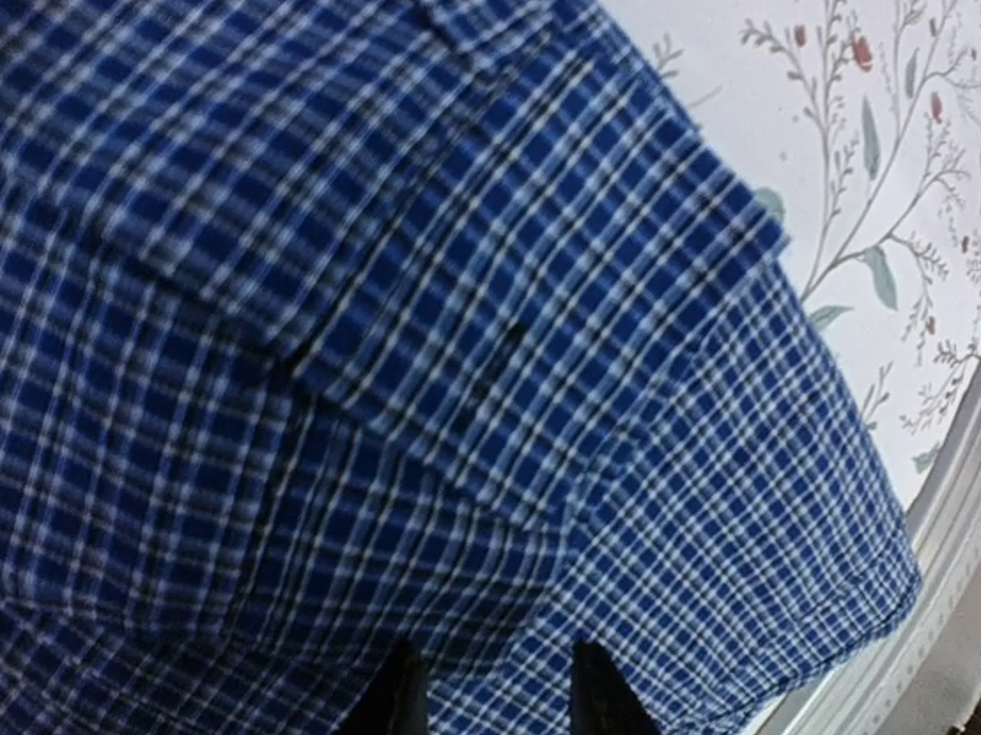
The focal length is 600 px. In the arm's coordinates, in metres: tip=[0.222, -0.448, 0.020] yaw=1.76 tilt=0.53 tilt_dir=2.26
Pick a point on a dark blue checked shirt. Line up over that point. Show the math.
Dark blue checked shirt: pixel (370, 321)
Spot straight below the gripper: (486, 651)
Gap right in the image ~ -0.019 m
Gap up in the image ~ 0.061 m
Image right, in the arm's axes = (cos(yaw), sin(yaw)) = (cos(1.76), sin(1.76)) = (-0.188, 0.982)
Image up, in the arm's axes = (-sin(yaw), cos(yaw)) = (-0.982, -0.188)
Move = gap right * image right + gap up * image up = -0.019 * (-0.188, 0.982) + 0.061 * (-0.982, -0.188) = (-0.056, -0.030) m
New position = tip + move = (0.222, -0.448) + (-0.056, -0.030) = (0.166, -0.478) m
Length of the move = sqrt((-0.056)**2 + (-0.030)**2) = 0.064 m
Lined up already (within 0.02 m)? 0.064 >= 0.02, so no
